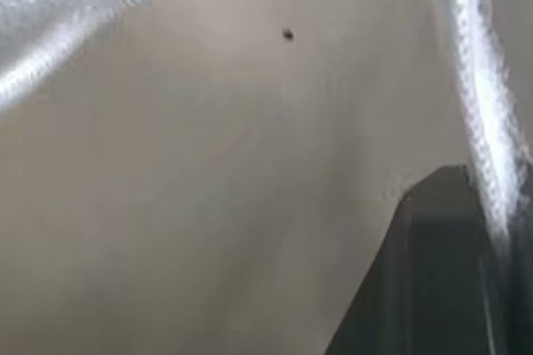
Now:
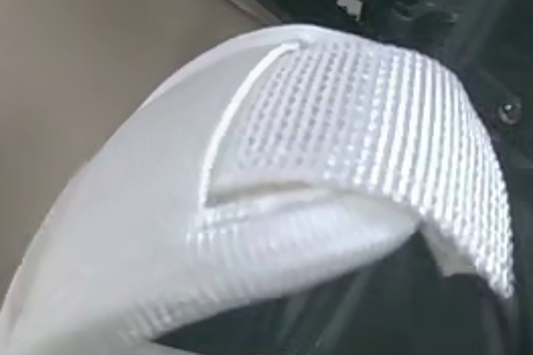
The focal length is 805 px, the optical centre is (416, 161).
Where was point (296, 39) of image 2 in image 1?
moved
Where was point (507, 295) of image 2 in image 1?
moved
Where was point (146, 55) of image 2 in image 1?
out of view
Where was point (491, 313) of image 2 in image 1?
on the gripper
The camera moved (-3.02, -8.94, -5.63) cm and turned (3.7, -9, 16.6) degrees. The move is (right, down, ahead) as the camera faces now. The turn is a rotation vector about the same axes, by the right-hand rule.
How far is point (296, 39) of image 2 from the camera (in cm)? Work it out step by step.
Same point in image 1: it moved, so can't triangulate
Depth ~ 8.1 cm
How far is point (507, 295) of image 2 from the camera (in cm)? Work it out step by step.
Same point in image 1: it moved, so can't triangulate
Depth ~ 6.9 cm
